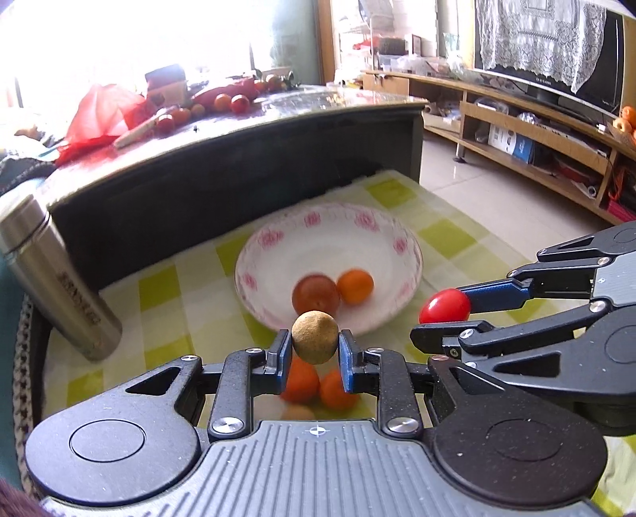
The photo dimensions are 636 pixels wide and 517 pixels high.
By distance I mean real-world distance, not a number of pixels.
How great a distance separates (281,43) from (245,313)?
2.826m

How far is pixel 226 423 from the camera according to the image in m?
0.063

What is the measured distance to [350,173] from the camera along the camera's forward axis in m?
0.425

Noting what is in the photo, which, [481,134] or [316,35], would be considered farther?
[316,35]

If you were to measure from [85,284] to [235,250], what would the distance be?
7.26 inches

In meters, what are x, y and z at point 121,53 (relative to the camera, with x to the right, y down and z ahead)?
(-1.588, -1.747, 1.521)

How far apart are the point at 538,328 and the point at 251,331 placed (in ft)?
0.777

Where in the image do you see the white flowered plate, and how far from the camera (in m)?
[278,259], 0.322 m

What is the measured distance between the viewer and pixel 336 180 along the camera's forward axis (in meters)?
0.421

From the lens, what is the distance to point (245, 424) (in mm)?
63

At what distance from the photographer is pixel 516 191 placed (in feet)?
3.374

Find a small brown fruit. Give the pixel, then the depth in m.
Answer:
(314, 337), 0.142 m

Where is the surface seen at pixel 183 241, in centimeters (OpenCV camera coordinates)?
(-17.0, -3.5, 35.3)

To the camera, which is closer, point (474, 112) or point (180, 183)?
point (180, 183)

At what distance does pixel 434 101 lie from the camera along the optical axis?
1413mm

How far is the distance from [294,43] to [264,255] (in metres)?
2.828

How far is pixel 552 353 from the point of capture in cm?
7.2

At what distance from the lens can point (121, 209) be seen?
28.1cm

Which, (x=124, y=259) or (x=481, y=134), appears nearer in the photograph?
(x=124, y=259)
